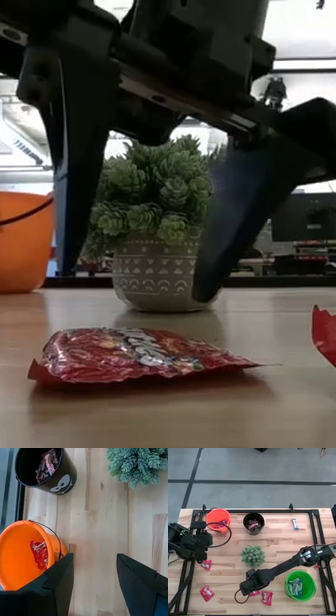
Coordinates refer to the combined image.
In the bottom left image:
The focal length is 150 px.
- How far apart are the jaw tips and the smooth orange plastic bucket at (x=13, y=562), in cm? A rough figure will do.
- 34 centimeters
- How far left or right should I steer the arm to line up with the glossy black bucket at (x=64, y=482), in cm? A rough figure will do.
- left: 6 centimeters
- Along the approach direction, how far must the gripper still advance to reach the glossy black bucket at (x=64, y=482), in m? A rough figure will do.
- 0.33 meters
